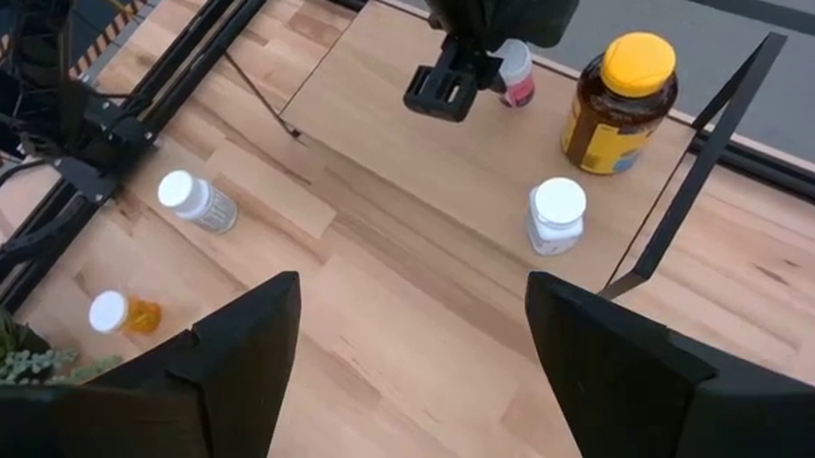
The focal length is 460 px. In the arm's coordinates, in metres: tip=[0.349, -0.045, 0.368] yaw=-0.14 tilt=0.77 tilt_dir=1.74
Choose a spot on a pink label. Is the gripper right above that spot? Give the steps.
Pink label: pixel (512, 77)
Where the gripper would land: (493, 361)
Error right in the image: about 0.044 m
Error up in the image: about 0.249 m
Image right, in the arm's axes = (cos(yaw), sin(yaw)) = (cos(-0.14), sin(-0.14)) = (0.990, -0.140)
Image up, in the arm's axes = (-sin(yaw), cos(yaw)) = (0.140, 0.990)
Move = error right * image right + error up * image up = 0.044 * (0.990, -0.140) + 0.249 * (0.140, 0.990) = (0.078, 0.240) m
Goal = tip + move = (0.349, -0.045) + (0.078, 0.240) = (0.427, 0.195) m
Length of the move = sqrt(0.078^2 + 0.240^2) = 0.252 m
Lined up (within 0.02 m)? 0.252 >= 0.02, so no
